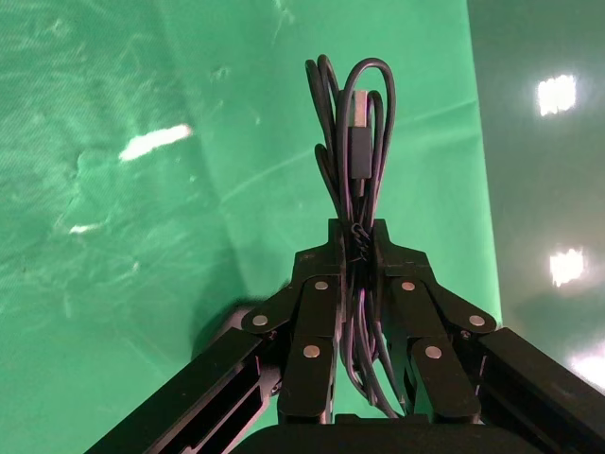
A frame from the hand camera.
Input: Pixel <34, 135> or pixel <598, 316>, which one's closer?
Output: Pixel <34, 135>.
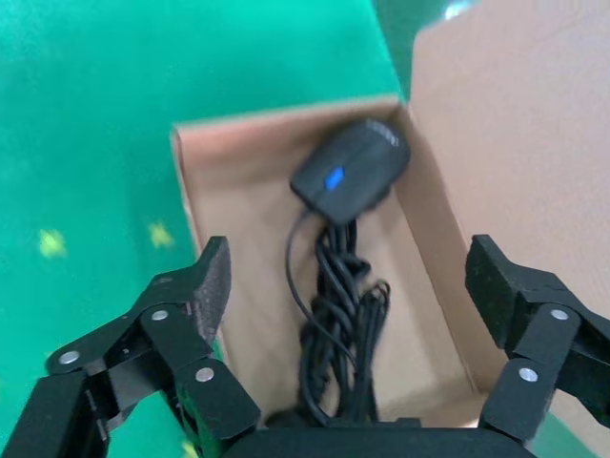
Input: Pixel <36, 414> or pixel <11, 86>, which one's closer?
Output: Pixel <36, 414>.
